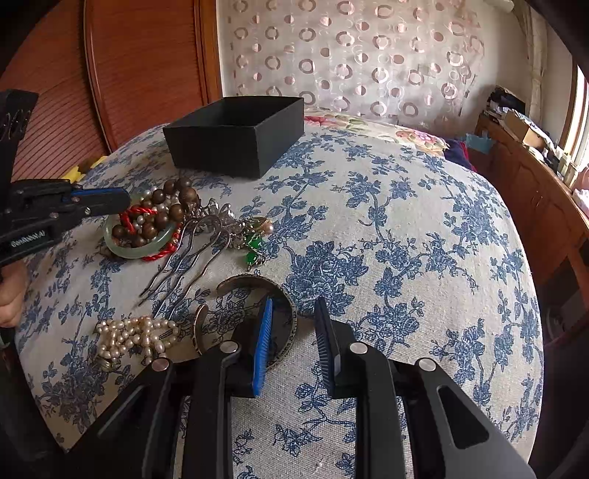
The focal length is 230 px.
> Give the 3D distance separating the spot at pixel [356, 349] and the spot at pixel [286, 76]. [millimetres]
Roughly 2270 millimetres in a straight line.
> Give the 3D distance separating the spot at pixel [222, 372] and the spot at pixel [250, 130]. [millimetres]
Roughly 182 millimetres in a straight line.
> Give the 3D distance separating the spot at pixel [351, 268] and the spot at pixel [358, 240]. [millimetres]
Roughly 27 millimetres in a straight line.
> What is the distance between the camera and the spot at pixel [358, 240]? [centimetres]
Approximately 16.5 centimetres.
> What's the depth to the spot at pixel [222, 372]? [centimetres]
The camera is 6.1 centimetres from the spot at pixel [222, 372].
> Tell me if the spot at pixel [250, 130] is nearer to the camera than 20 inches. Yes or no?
Yes.
